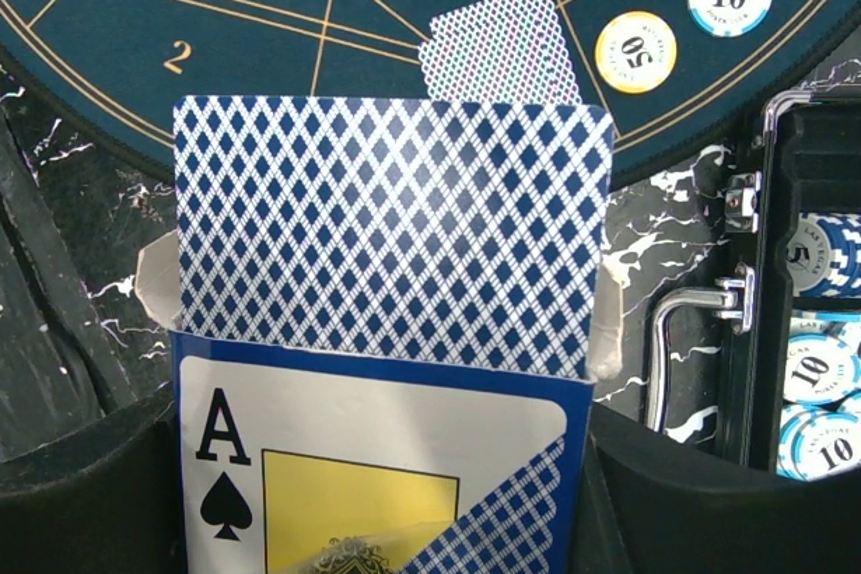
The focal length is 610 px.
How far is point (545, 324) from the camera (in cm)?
8.1
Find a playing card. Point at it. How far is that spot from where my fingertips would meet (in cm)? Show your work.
Where the fingertips would meet: at (367, 359), depth ≈ 14.9 cm
Playing card: at (346, 450), depth ≈ 9.0 cm
Forward = object depth − fingertip depth = 9.0 − 14.9 = -5.9 cm
Right of the fingertips ≈ -0.2 cm
Down from the fingertips ≈ 0.6 cm
Distance = √(forward² + right² + down²) = √((-5.9)² + (-0.2)² + 0.6²) = 5.9 cm
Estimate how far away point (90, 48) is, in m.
0.325
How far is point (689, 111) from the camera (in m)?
0.306
